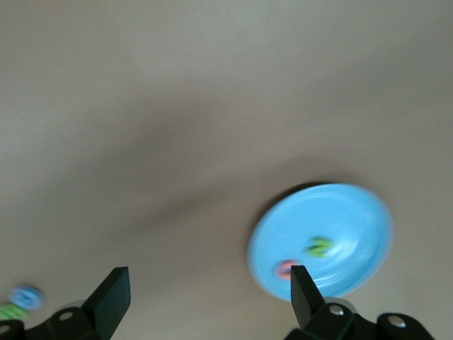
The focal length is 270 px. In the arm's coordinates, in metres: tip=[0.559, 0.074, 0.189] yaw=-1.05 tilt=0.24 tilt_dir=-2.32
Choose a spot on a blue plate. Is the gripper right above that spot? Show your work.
Blue plate: pixel (354, 213)
Spot straight below the gripper: (206, 166)
Offset right in the image: about 0.204 m
Offset up in the image: about -0.076 m
Image right, in the arm's axes = (cos(yaw), sin(yaw)) = (cos(-1.05), sin(-1.05)) = (0.498, -0.867)
Image up, in the arm's axes = (-sin(yaw), cos(yaw)) = (0.867, 0.498)
Move = offset right * image right + offset up * image up = 0.204 * (0.498, -0.867) + (-0.076) * (0.867, 0.498) = (0.036, -0.215) m
New position = tip + move = (0.559, 0.074) + (0.036, -0.215) = (0.595, -0.141) m
Length of the move = sqrt(0.036^2 + (-0.215)^2) = 0.218 m
Lined up (within 0.02 m)? 0.218 >= 0.02, so no
